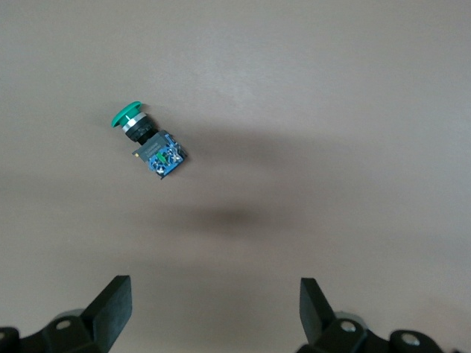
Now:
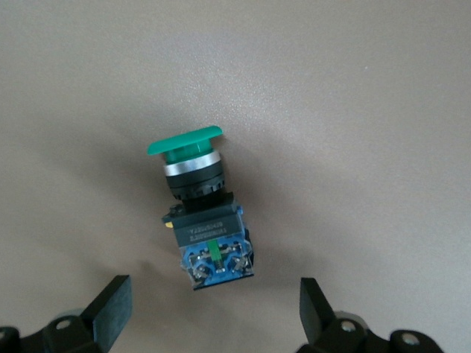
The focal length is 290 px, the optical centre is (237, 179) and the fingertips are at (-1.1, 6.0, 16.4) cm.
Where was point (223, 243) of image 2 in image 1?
[163, 152]
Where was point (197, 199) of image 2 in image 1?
[142, 137]
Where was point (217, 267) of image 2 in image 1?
[166, 164]
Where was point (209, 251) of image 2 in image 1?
[159, 158]
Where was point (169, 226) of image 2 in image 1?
[136, 155]
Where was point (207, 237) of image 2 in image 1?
[154, 152]
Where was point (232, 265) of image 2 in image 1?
[172, 161]
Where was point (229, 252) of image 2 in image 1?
[167, 155]
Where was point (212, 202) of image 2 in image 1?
[150, 136]
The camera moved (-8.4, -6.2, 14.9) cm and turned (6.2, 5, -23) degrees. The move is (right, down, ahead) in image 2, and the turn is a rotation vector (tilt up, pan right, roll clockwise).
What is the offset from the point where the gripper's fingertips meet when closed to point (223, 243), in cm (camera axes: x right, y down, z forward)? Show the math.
Match in image 1: (163, 152)
Lens distortion: small
Without the rotation = (163, 152) rotated by (-6.2, -5, 23) degrees = (148, 150)
Disparity in y = 150 - 243 = -93 px
Pixels from centre = 150 - 179 = -29 px
Depth = (focal length × move down - pixels from centre × move ahead) / disparity = (290 × (-6.2) - (-29) × 14.9) / (-93) = (-1798 - (-432.1)) / (-93) = -1365.9 / (-93) = 14.7 cm
Right of the camera = (x - centre x) × depth / focal length = (223 - 237) × 14.7 / 290 = -0.7 cm
Down from the camera = (y - centre y) × depth / focal length = (243 - 179) × 14.7 / 290 = 3.2 cm
From the fingertips = (right, down, depth) - fingertips = (-0.7, 3.2, 14.7) - (-1.1, 6.0, 16.4) = (0.4, -2.8, -1.7) cm
Between the fingers? no
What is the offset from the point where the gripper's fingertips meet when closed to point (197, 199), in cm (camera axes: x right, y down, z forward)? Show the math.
Match in image 1: (142, 137)
Lens distortion: small
Without the rotation = (142, 137) rotated by (-6.2, -5, 23) degrees = (134, 128)
Disparity in y = 128 - 199 = -71 px
Pixels from centre = 128 - 179 = -51 px
Depth = (focal length × move down - pixels from centre × move ahead) / disparity = (290 × (-6.2) - (-51) × 14.9) / (-71) = (-1798 - (-759.9)) / (-71) = -1038.1 / (-71) = 14.6 cm
Right of the camera = (x - centre x) × depth / focal length = (197 - 237) × 14.6 / 290 = -2.0 cm
Down from the camera = (y - centre y) × depth / focal length = (199 - 179) × 14.6 / 290 = 1.0 cm
From the fingertips = (right, down, depth) - fingertips = (-2.0, 1.0, 14.6) - (-1.1, 6.0, 16.4) = (-0.9, -5.0, -1.8) cm
Between the fingers? no
